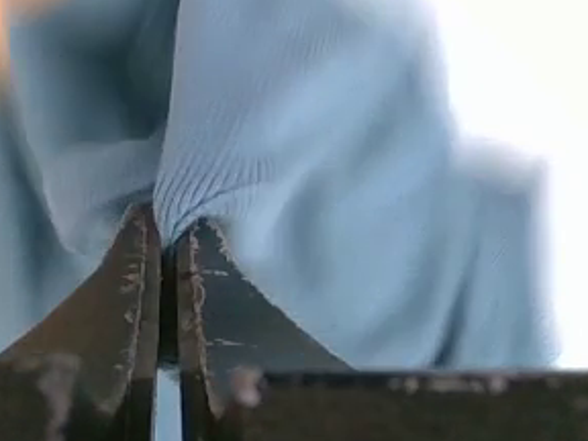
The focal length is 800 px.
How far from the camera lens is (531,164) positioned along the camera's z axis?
33.9 cm

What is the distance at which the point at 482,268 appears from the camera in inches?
12.25

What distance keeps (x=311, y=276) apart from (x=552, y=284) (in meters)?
0.112

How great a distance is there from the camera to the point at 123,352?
8.1 cm

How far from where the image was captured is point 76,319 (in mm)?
90

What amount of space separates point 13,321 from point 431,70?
193 millimetres

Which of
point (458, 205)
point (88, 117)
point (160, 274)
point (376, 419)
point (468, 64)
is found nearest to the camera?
point (376, 419)

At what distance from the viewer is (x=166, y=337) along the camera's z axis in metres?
0.094

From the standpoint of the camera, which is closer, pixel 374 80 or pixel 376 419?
pixel 376 419

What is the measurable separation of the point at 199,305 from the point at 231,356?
1.5 cm

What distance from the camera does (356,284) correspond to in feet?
0.935

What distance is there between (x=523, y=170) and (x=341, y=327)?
112 mm

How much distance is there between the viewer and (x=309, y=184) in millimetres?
277

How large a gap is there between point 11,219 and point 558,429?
28.4 centimetres

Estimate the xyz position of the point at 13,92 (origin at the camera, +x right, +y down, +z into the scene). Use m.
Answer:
(-0.107, -0.048, 0.290)

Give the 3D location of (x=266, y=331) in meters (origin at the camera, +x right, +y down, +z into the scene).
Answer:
(-0.003, 0.012, 0.089)

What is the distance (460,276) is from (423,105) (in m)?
0.067

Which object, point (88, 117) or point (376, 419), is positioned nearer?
point (376, 419)

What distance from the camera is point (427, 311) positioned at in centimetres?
29.6

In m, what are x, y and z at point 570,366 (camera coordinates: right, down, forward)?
(0.104, 0.055, 0.331)

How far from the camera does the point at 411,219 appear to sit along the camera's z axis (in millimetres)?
301

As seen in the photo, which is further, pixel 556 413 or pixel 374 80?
pixel 374 80

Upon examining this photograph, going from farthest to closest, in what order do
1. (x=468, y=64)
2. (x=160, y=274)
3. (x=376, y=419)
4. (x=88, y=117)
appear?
(x=468, y=64)
(x=88, y=117)
(x=160, y=274)
(x=376, y=419)
